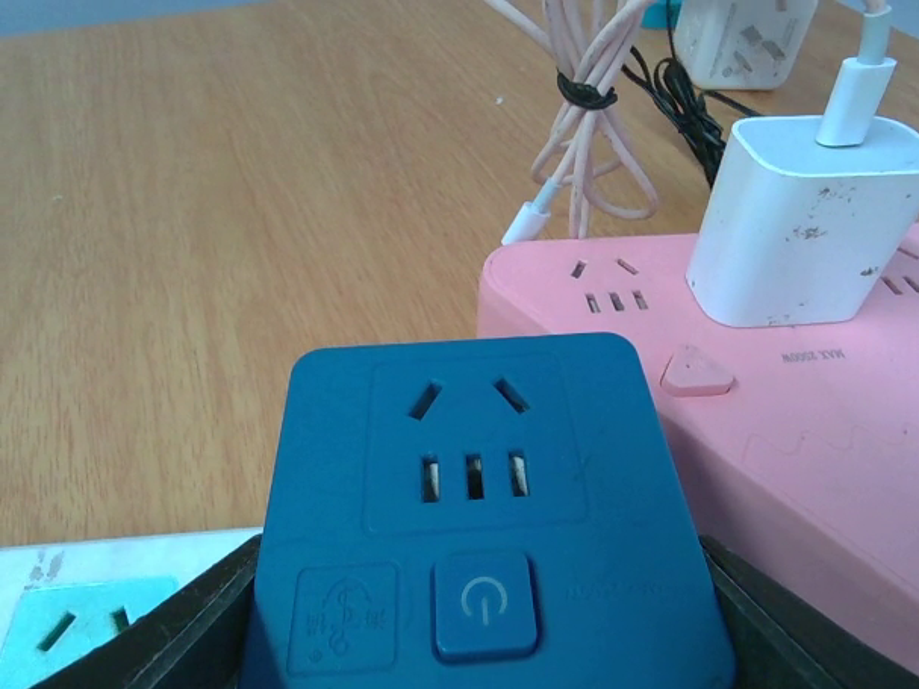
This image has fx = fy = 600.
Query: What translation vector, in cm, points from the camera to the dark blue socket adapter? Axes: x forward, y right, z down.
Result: (7.6, 0.0, 2.5)
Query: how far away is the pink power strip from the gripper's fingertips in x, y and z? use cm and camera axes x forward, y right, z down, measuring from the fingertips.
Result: (3.0, 7.1, -1.7)
